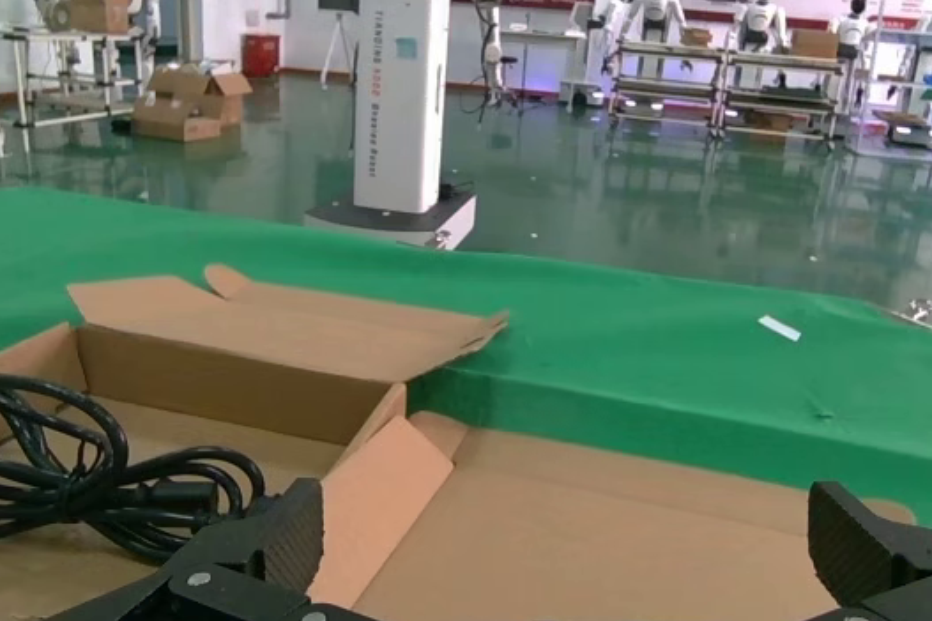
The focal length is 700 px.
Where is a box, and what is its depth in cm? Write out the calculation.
Position in the image: (810, 45)
Opposite edges: (793, 42), (837, 46)
Size in pixels = √((837 − 793)² + (46 − 42)²) = 44 px
Physical size ≈ 33.9 cm
Depth = focal length × physical size / size in pixels = 700 × 33.9 / 44 = 539.3 cm
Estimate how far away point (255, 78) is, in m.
6.772
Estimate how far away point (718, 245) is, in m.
3.360
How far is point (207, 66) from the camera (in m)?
5.184
